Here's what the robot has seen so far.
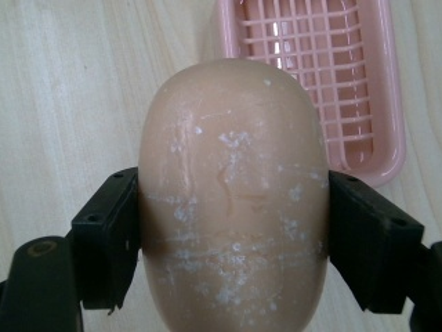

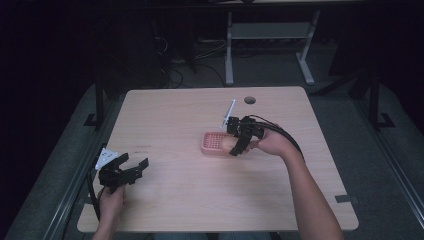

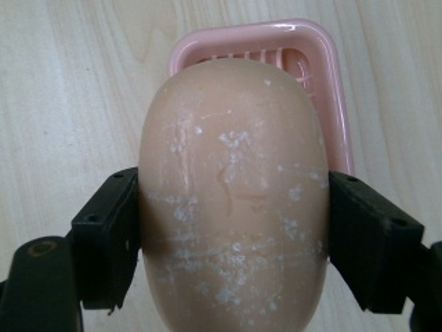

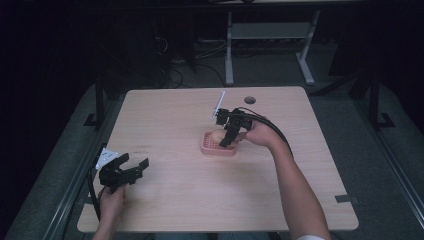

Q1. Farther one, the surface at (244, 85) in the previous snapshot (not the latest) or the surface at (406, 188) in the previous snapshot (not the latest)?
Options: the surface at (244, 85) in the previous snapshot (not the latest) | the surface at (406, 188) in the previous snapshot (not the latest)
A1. the surface at (406, 188) in the previous snapshot (not the latest)

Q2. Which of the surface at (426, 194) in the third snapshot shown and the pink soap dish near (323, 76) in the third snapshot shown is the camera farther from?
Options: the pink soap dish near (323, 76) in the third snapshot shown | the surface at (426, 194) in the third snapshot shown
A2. the surface at (426, 194) in the third snapshot shown

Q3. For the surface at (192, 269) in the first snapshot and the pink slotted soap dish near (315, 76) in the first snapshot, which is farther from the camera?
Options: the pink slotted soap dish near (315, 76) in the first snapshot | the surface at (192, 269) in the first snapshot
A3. the pink slotted soap dish near (315, 76) in the first snapshot

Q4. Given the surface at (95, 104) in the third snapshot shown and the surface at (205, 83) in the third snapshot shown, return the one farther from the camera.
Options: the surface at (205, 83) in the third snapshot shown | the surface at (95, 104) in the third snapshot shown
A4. the surface at (95, 104) in the third snapshot shown

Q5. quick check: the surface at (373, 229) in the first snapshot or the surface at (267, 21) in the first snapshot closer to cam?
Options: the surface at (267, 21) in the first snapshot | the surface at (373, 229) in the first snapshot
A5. the surface at (373, 229) in the first snapshot

